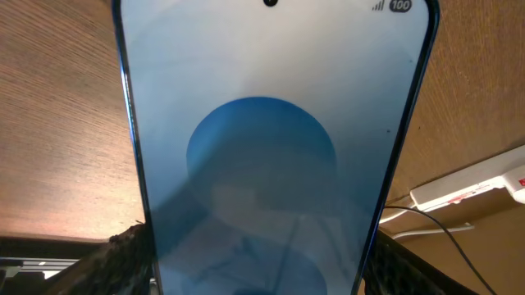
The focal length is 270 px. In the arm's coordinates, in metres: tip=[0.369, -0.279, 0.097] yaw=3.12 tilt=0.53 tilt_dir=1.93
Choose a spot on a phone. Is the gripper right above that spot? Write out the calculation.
Phone: at (271, 164)
Spot straight below the gripper: (260, 242)
Error right in the image ≈ 0.005 m
Error up in the image ≈ 0.035 m
Image right, in the arm's axes = (cos(yaw), sin(yaw)) = (cos(3.12), sin(3.12)) = (-1.000, 0.022)
Image up, in the arm's axes = (-sin(yaw), cos(yaw)) = (-0.022, -1.000)
Move = error right * image right + error up * image up = 0.005 * (-1.000, 0.022) + 0.035 * (-0.022, -1.000) = (-0.006, -0.035) m
Target = tip + move = (0.369, -0.279) + (-0.006, -0.035) = (0.363, -0.314) m
Distance to move = sqrt((-0.006)^2 + (-0.035)^2) = 0.036 m
Lined up (within 0.02 m)? 0.036 >= 0.02, so no
